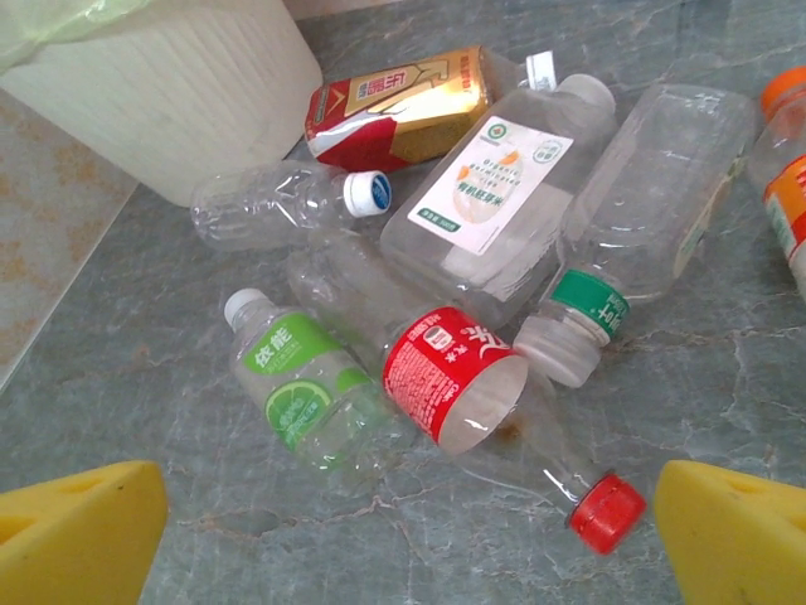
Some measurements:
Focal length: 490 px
Question: In a per-half count of items, which half's total, right or left, does the orange-capped bottle seen at (776, 167) add to?
Answer: right

Question: Suppose the photo is turned upside down. Does the red cap seen at (606, 516) end up nearer the bottom than the orange-capped bottle seen at (776, 167)?
Answer: no

Question: In a y-up frame laid over the photo, is the y component of the offset vector from the orange-capped bottle seen at (776, 167) toward the red cap seen at (606, 516) positive or negative?
Answer: negative

Question: When the red cap seen at (606, 516) is dragged toward the photo's centre, which side of it leads, left or right?
Answer: left

Question: To close the gap between the orange-capped bottle seen at (776, 167) and the red cap seen at (606, 516) by moving only the red cap seen at (606, 516), which way should the arm slide it in the image, left or right?
Answer: right

